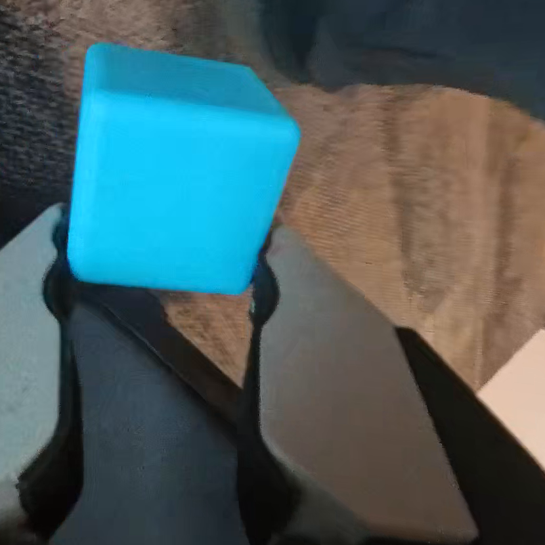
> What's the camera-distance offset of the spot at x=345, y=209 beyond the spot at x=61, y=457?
The spot at x=345, y=209 is 29.3 inches farther back.
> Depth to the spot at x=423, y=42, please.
Estimated at 16.4 inches.
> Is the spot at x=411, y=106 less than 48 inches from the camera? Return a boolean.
true
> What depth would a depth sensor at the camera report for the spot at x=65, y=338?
Estimated at 3.3 inches.
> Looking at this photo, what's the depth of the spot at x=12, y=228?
About 17.2 inches from the camera.
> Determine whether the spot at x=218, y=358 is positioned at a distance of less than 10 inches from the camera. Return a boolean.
false
